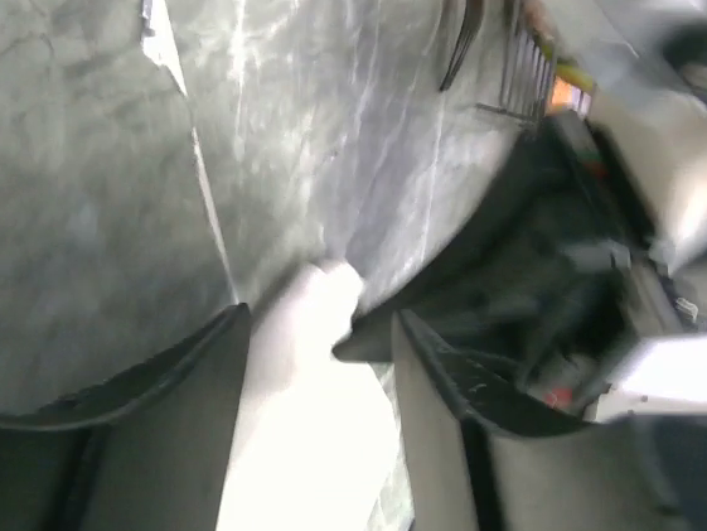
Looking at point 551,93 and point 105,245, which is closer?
point 105,245

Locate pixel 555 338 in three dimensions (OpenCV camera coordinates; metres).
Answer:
(0.068, 0.025, 0.169)

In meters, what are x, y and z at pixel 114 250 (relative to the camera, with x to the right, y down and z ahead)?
(-0.057, -0.004, 0.116)

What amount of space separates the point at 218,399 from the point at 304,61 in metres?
0.116

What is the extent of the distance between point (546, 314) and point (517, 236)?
0.093 feet

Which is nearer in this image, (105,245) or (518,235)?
(105,245)

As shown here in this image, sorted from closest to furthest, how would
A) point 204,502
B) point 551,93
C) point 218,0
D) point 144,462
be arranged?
point 144,462, point 204,502, point 218,0, point 551,93

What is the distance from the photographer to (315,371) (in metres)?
0.198

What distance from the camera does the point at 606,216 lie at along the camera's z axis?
13.6 centimetres

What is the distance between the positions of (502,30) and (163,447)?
39.9 cm

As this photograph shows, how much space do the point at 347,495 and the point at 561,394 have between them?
0.505 ft

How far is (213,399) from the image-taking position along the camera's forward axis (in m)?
0.108

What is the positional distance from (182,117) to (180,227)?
29 mm

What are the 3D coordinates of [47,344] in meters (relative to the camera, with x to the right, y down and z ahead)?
(-0.067, 0.017, 0.106)

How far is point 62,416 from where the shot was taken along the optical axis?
6.6 centimetres

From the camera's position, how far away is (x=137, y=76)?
112 millimetres

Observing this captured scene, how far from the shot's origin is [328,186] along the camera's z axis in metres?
0.199

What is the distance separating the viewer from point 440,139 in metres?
0.307

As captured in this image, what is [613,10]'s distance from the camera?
0.101 metres

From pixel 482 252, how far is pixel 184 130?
0.103 metres

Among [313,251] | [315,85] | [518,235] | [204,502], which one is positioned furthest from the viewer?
[313,251]

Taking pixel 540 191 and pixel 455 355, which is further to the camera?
pixel 540 191

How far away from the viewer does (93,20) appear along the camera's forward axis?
10.0cm
